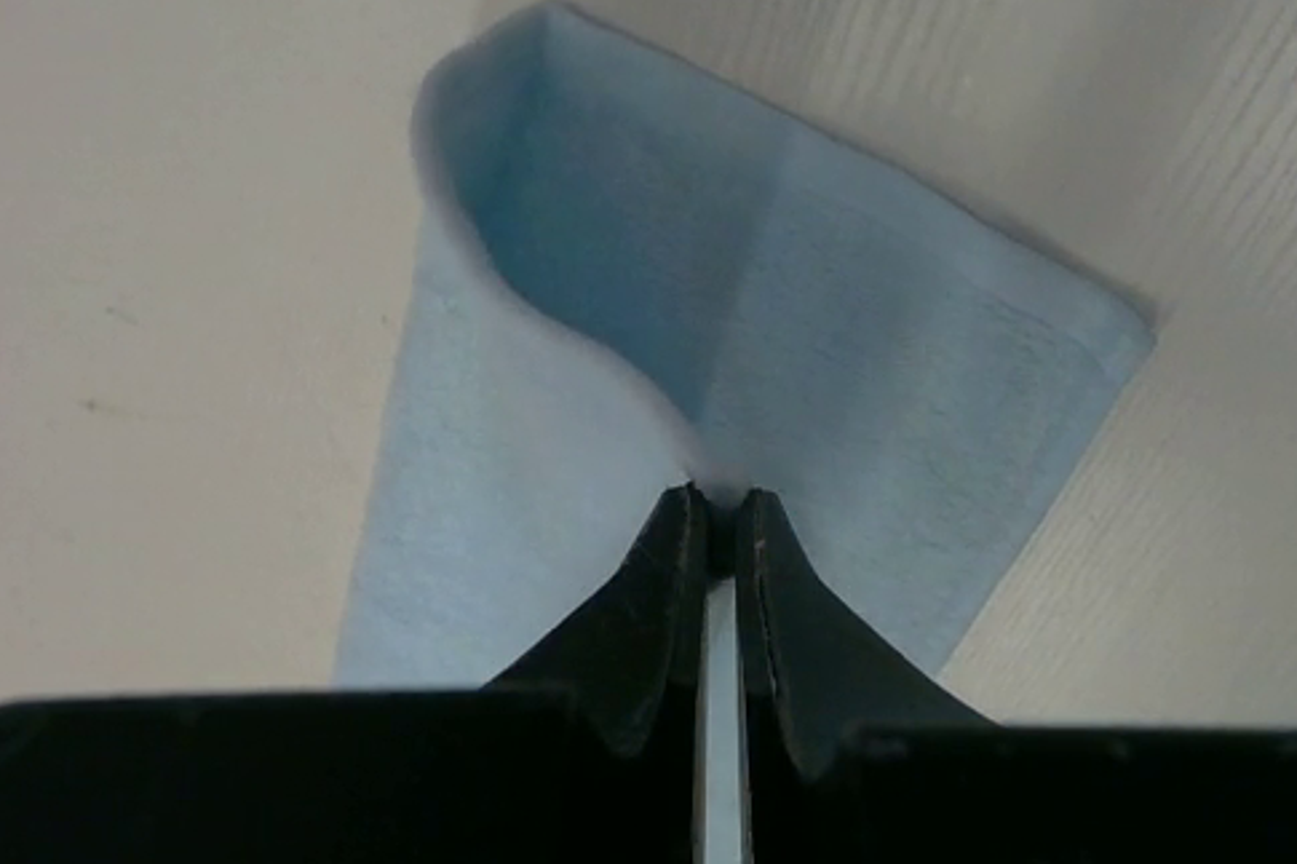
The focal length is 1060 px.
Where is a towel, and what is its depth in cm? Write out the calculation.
Location: (659, 306)
Edges: (406, 338), (1094, 435)
Span in the image = sqrt((1094 - 406)^2 + (435 - 338)^2) = 695 px
True span ≈ 17.9 cm
Distance = focal length * true span / span in the image = 1060 * 17.9 / 695 = 27.3 cm
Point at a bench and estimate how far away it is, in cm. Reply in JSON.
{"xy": [177, 132], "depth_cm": 28.4}
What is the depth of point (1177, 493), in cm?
23.7
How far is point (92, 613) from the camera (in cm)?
39.2
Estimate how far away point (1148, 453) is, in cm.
23.5
